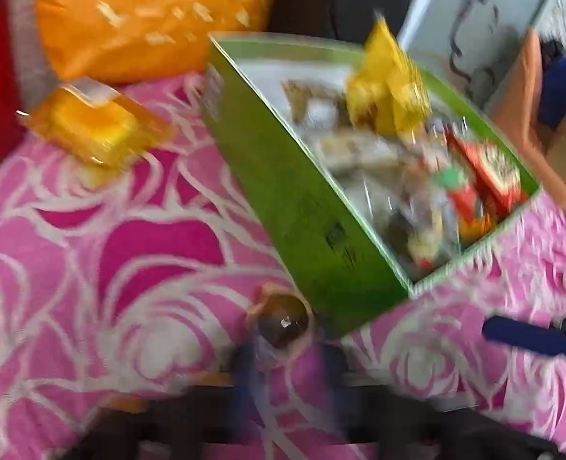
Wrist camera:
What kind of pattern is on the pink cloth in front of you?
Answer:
Floral
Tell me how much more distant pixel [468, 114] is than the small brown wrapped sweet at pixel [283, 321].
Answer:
13.9 centimetres
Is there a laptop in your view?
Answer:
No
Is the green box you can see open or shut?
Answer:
It is open.
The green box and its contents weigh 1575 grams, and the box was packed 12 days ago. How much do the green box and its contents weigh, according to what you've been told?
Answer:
The green box and its contents weigh 1575 grams.
